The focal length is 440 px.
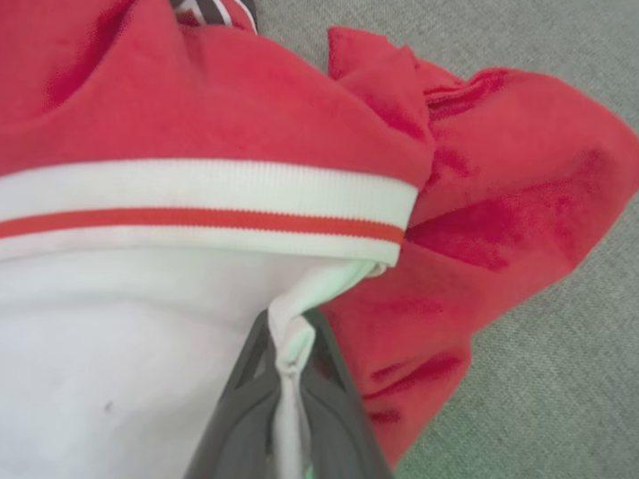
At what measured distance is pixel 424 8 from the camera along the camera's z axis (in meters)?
0.171

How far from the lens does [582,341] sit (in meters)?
0.150

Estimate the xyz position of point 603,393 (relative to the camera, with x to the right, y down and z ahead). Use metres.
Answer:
(0.091, 0.050, 0.148)

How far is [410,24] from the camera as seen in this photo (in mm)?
167

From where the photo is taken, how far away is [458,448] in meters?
0.133

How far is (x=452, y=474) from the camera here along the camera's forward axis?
5.17 inches

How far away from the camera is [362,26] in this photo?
0.161 m

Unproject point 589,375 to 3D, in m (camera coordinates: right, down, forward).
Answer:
(0.087, 0.044, 0.148)

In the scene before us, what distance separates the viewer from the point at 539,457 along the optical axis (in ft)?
0.453

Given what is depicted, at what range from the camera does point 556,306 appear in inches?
5.95

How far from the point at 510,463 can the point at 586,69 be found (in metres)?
0.151

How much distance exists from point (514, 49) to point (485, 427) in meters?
0.138

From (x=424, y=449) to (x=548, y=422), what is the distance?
0.041m

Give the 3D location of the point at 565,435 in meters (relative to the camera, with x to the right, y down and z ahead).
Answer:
(0.076, 0.061, 0.141)

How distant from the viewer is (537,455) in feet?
0.452
